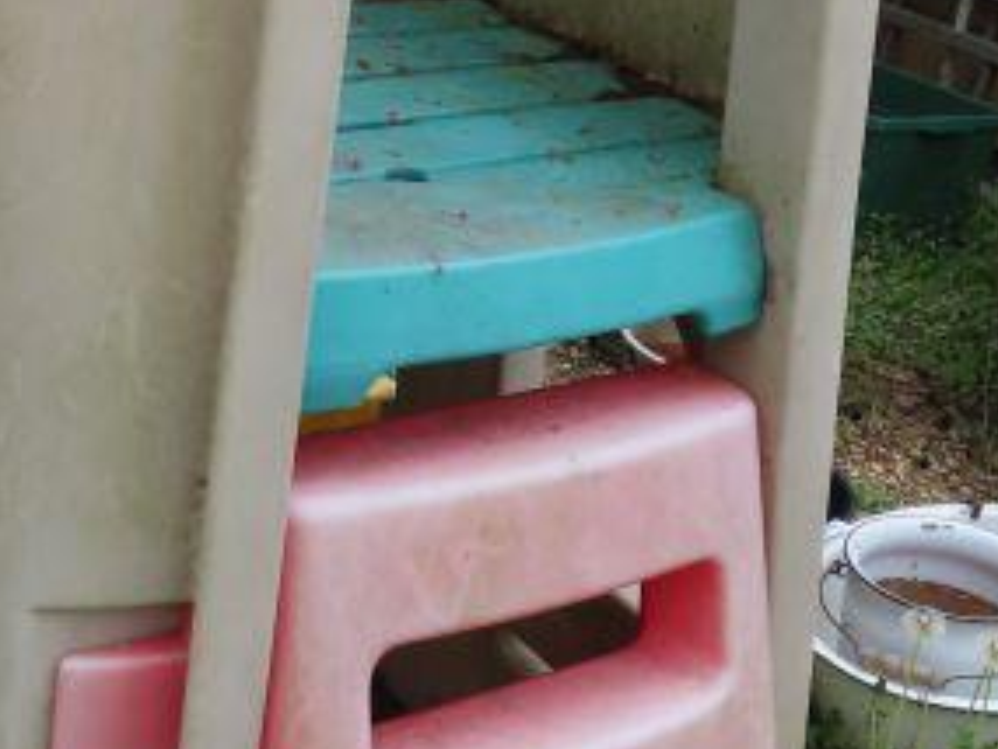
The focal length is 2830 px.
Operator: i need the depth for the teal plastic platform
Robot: About 6.4 feet
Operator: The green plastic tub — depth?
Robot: About 13.7 feet
